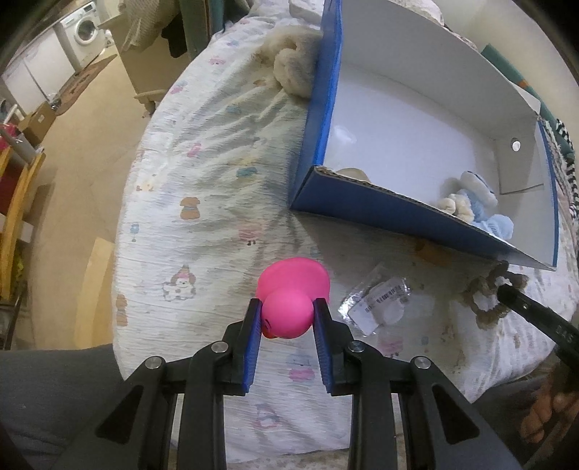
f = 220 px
Question: Please compare the surface at column 266, row 117 and the surface at column 409, row 217 and say which is nearer to the camera.
Answer: surface at column 409, row 217

Question: How far does the surface at column 130, row 162 lie from the point of view of this shot, in cm? A rough figure will do. Digits only.
Answer: 70

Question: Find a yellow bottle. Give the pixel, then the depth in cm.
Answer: No yellow bottle visible.

Question: What distance separates the surface at column 330, row 399 from the fluffy cream plush located at column 293, row 69, in cm? A rough figure will do. Digits only.
Answer: 34

